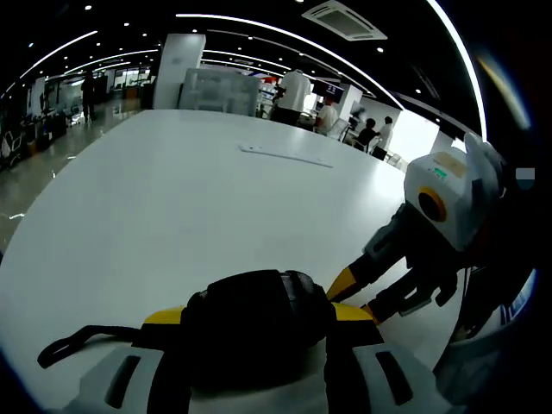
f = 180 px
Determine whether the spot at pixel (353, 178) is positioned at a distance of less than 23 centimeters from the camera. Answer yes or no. No
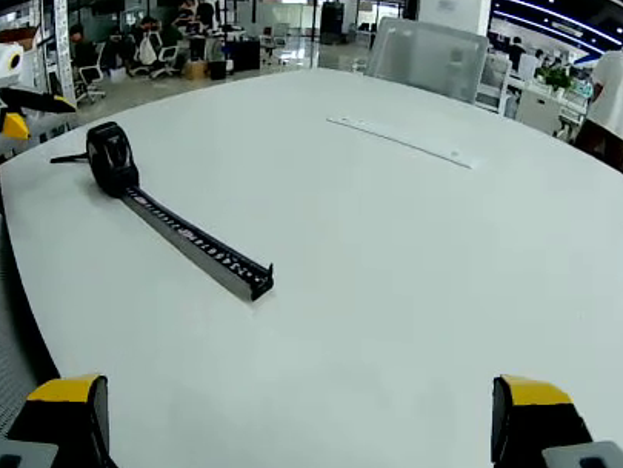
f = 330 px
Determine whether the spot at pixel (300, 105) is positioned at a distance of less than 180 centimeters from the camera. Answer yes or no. Yes
